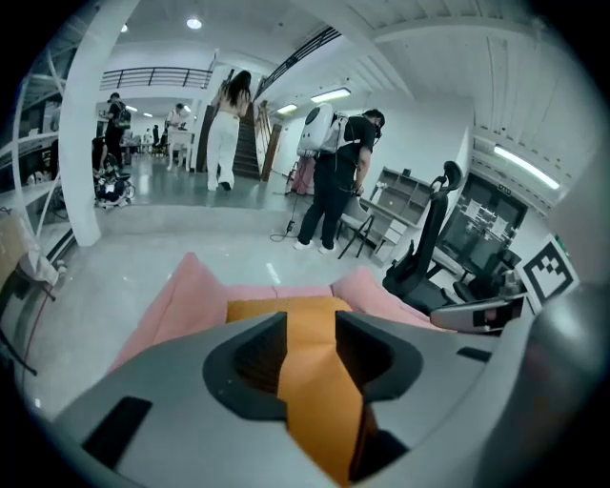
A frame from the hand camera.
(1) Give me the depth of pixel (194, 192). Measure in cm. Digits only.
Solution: 137.7
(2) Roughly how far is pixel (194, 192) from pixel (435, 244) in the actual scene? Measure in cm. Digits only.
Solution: 218.5
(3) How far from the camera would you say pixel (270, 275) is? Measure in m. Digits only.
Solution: 1.152
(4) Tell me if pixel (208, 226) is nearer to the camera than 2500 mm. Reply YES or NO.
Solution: YES
